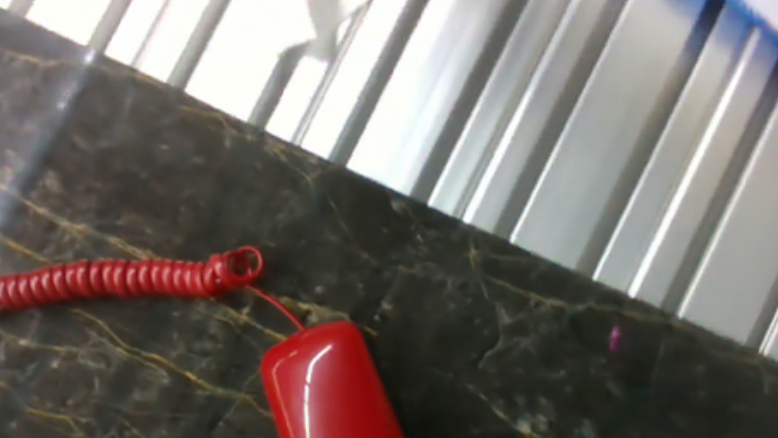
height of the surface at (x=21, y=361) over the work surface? Approx. 0.0 cm
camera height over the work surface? Approx. 34.2 cm
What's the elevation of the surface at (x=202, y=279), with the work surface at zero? Approx. 2.1 cm
